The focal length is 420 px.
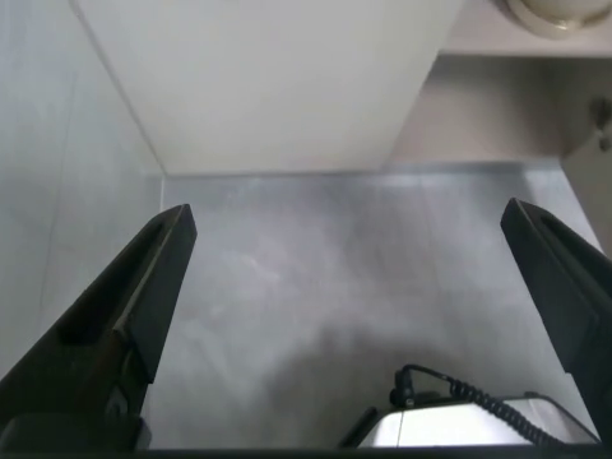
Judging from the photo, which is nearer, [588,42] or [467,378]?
[588,42]

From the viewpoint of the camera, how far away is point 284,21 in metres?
0.438

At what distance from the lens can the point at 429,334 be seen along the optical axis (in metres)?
0.801

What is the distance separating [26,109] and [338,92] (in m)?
0.354

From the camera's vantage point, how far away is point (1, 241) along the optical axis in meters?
0.343

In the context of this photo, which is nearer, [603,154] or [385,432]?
[385,432]

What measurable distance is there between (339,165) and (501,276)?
0.418 m

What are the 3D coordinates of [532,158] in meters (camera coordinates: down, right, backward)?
(-0.141, 0.450, -0.808)

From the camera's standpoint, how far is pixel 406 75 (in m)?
0.534

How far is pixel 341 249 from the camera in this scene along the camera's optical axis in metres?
0.845

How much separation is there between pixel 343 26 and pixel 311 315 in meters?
0.520

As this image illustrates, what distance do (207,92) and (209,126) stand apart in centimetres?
8.0

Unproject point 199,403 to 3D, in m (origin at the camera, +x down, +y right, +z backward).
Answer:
(0.308, -0.188, -0.734)

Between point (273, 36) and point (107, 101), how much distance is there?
245mm

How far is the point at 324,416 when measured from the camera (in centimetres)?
73.9

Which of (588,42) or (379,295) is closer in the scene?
(588,42)

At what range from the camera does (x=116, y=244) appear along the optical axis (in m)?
0.602

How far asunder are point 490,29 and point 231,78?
13.38 inches

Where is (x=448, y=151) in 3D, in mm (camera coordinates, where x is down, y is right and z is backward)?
(-151, 273, -789)

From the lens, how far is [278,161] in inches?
28.88

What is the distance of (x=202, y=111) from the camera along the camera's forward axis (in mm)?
585
